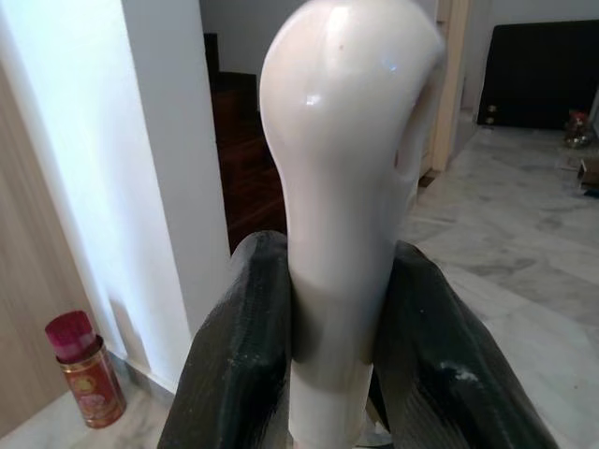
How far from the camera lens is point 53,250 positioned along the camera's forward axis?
0.974m

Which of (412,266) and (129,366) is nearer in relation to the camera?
(412,266)

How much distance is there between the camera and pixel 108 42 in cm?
58.2

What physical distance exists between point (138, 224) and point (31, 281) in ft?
1.393

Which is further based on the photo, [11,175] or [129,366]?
[129,366]

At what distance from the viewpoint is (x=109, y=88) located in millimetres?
630

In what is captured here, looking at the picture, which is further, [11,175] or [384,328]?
[11,175]

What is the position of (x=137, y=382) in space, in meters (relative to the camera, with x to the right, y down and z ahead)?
(-0.485, 0.461, 1.094)

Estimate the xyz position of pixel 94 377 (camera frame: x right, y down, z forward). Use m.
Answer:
(-0.515, 0.379, 0.927)

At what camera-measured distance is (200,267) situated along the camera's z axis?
0.799 meters

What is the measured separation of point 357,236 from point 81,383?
1087mm

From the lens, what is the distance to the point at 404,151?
6.2 cm

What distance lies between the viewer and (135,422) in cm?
100.3

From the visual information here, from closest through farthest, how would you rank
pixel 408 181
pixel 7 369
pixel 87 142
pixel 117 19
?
pixel 408 181 < pixel 117 19 < pixel 87 142 < pixel 7 369

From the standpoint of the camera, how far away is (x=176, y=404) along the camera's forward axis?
6.0 centimetres

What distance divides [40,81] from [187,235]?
1.430 feet

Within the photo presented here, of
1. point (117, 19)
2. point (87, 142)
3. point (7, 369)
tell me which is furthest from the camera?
point (7, 369)

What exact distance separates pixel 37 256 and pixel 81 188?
0.262 m

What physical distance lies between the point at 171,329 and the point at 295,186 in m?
0.889

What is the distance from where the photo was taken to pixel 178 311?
0.812m

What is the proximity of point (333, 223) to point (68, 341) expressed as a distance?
102.9cm

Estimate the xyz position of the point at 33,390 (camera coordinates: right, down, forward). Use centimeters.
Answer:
(-73.1, 45.1, 101.9)

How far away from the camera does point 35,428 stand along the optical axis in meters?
1.003
